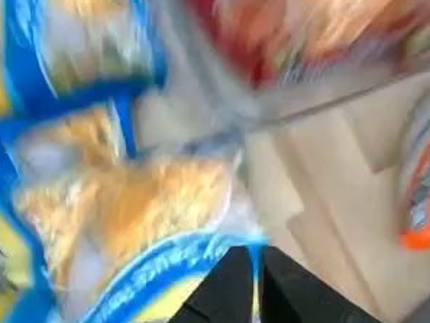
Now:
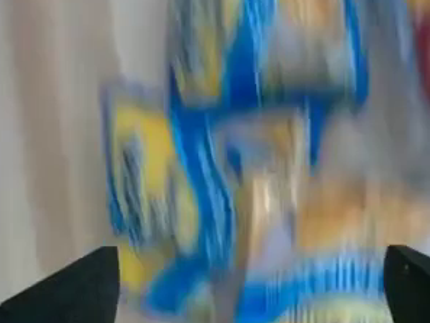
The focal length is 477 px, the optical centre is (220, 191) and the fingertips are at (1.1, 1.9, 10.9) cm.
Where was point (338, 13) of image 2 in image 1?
out of view
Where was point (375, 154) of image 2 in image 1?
[191, 126]
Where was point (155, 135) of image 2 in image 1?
out of view
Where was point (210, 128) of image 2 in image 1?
[9, 146]
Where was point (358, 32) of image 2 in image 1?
[142, 6]
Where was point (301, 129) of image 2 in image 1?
[110, 121]
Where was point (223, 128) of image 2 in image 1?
[24, 142]
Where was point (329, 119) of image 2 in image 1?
[137, 102]
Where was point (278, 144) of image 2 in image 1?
[88, 142]
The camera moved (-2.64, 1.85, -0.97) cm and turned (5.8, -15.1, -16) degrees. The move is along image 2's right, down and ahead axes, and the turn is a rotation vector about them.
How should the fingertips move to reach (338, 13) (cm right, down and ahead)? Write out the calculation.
In image 1: out of view, so can't triangulate
Depth ~ 25.5 cm
Right of the camera = (x - centre x) * depth / focal length = (338 - 220) * 25.5 / 477 = 6.3 cm
Down from the camera = (y - centre y) * depth / focal length = (13 - 191) * 25.5 / 477 = -9.5 cm
From the fingertips = (right, down, depth) - fingertips = (6.3, -9.5, 25.5) - (1.1, 1.9, 10.9) = (5.2, -11.4, 14.6) cm
Is that point where the fingertips would close? no
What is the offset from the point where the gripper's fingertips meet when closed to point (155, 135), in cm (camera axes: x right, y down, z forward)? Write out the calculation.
In image 1: out of view, so can't triangulate
Depth ~ 24.6 cm
Right of the camera = (x - centre x) * depth / focal length = (155 - 220) * 24.6 / 477 = -3.4 cm
Down from the camera = (y - centre y) * depth / focal length = (135 - 191) * 24.6 / 477 = -2.9 cm
From the fingertips = (right, down, depth) - fingertips = (-3.4, -2.9, 24.6) - (1.1, 1.9, 10.9) = (-4.5, -4.8, 13.7) cm
Is that point where the fingertips would close? no
